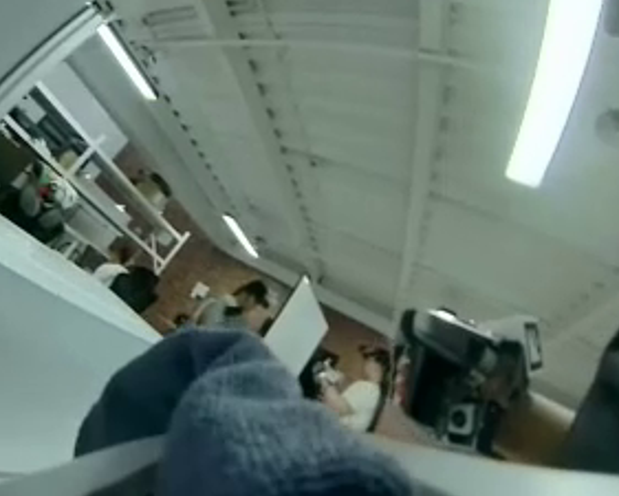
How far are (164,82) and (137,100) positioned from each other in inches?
18.48

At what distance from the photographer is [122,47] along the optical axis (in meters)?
2.24

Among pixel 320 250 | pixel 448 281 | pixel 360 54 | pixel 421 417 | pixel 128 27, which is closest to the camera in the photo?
pixel 421 417

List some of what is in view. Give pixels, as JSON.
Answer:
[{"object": "cloth", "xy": [239, 450]}]

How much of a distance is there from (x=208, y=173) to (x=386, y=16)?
343.4 cm

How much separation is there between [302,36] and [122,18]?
77.86 inches

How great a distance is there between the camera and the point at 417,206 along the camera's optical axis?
2665 millimetres

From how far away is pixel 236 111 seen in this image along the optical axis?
3.07 metres

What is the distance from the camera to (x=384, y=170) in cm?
279.7

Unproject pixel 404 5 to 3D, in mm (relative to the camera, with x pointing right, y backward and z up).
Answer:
(540, -1564, 1270)

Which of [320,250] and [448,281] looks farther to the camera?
[320,250]

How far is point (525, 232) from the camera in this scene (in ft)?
8.03

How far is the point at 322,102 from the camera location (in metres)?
2.48

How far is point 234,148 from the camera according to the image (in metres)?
3.70

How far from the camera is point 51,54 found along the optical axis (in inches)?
20.31

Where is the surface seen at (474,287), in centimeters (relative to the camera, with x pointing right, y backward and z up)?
(177.8, -348.0, -40.7)

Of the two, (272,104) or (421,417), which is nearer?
(421,417)

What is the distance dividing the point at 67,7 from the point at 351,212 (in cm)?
327.7
